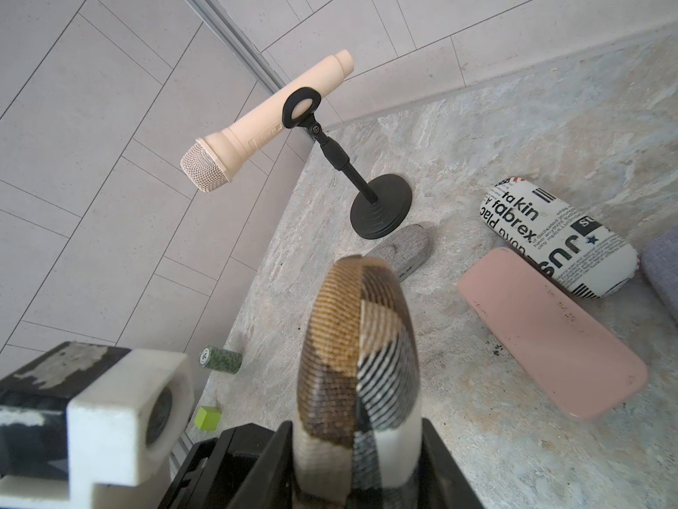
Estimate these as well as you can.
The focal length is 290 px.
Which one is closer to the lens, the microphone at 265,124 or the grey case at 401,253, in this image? microphone
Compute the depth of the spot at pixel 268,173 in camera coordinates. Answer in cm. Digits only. 75.5
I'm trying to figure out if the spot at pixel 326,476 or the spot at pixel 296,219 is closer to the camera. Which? spot at pixel 326,476
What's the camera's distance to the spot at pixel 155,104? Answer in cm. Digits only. 58.1
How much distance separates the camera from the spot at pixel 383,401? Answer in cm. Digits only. 6.3
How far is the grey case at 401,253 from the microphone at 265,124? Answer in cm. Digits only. 22.9
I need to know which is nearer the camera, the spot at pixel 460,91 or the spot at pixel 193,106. spot at pixel 460,91
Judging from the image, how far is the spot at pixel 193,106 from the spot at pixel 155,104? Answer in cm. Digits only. 6.8
